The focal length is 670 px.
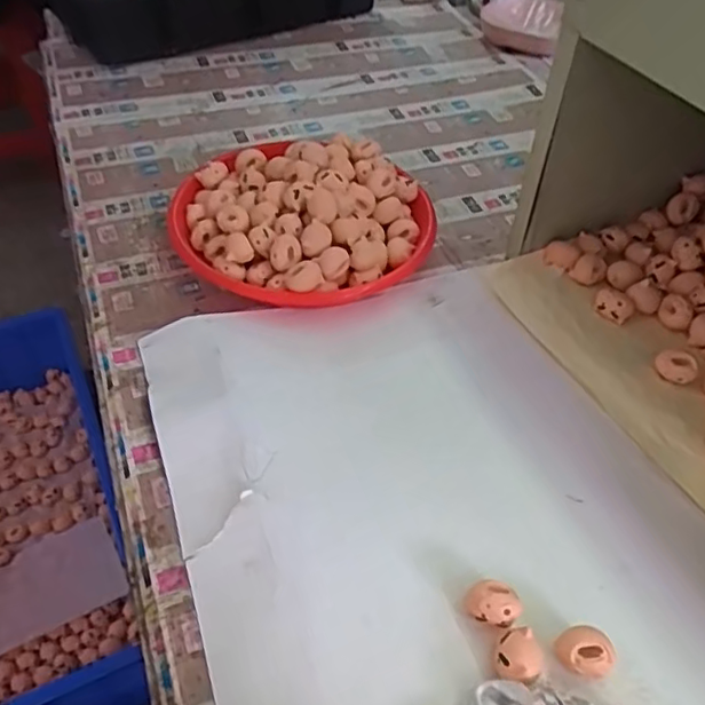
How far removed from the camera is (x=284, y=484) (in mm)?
440

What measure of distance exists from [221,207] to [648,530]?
1.401 feet

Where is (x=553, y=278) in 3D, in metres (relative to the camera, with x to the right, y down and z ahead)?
(0.176, -0.065, 0.586)

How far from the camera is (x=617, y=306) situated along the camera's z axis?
0.54 m

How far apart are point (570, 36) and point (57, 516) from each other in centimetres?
92.9

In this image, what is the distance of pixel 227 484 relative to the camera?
438mm

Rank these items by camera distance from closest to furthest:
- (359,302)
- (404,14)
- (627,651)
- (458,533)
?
(627,651) → (458,533) → (359,302) → (404,14)

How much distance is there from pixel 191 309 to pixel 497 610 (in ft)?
1.07

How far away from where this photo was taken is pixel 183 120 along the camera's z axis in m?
0.79

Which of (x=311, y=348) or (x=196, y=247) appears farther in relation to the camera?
(x=196, y=247)

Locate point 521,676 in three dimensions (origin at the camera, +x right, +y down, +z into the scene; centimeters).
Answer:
(9.0, 17.2, 35.5)

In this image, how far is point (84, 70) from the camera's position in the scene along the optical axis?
84.7 centimetres

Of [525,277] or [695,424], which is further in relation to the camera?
[525,277]

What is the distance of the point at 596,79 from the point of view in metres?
0.50

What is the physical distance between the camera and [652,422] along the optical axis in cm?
49.6

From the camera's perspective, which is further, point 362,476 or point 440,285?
point 440,285

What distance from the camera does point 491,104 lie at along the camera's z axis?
82.1cm

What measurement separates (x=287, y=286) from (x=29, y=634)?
664 mm

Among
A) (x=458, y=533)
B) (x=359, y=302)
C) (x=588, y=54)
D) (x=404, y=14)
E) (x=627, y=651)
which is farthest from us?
(x=404, y=14)

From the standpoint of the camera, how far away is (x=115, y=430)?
0.48 m

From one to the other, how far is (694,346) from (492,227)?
0.22 meters

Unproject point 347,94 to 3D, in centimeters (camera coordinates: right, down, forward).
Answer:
(-0.6, -31.8, 82.6)

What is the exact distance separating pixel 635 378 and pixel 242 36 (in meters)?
0.75
